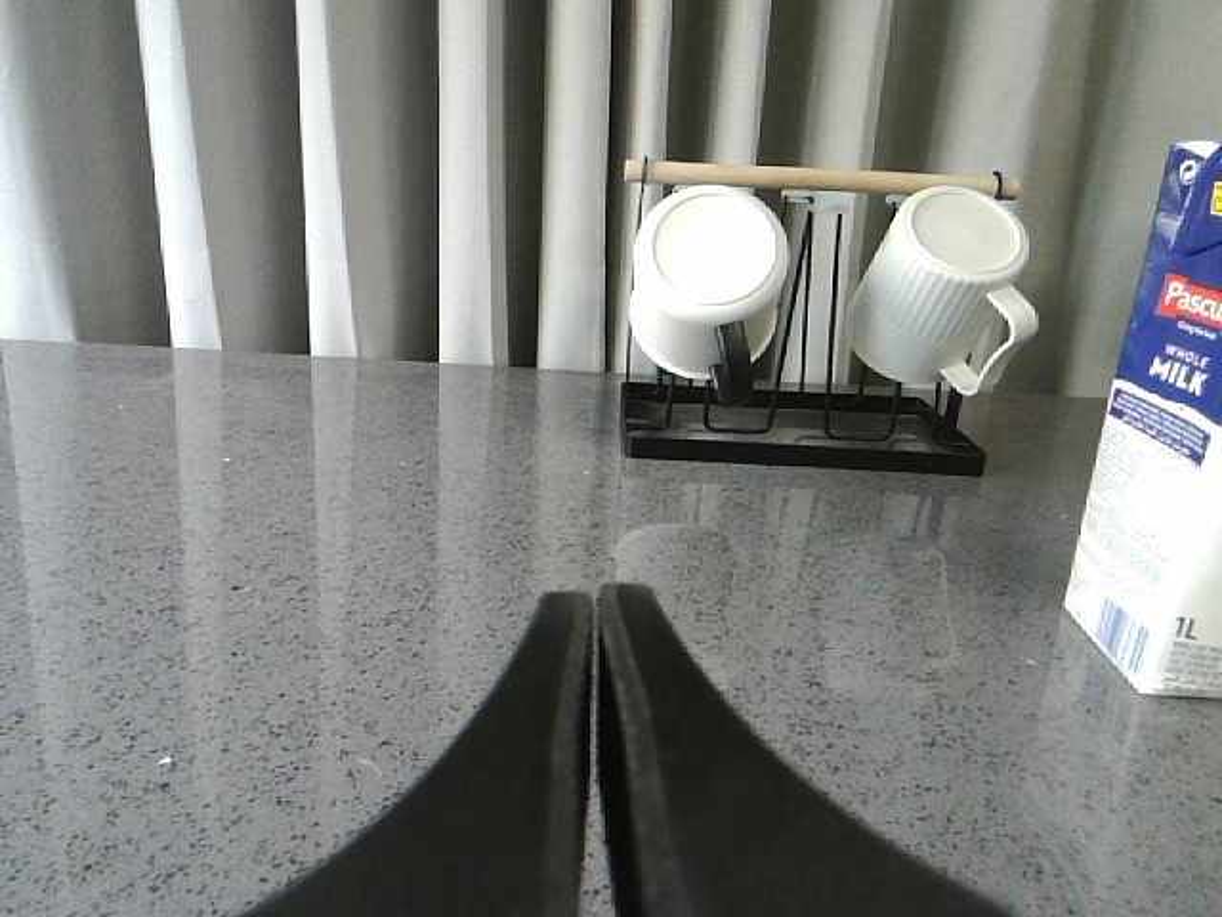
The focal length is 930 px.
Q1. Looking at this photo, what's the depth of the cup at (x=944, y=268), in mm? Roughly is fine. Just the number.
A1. 514

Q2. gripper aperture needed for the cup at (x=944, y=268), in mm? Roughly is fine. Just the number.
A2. 96

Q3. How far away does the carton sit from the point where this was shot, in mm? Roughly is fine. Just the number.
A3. 362

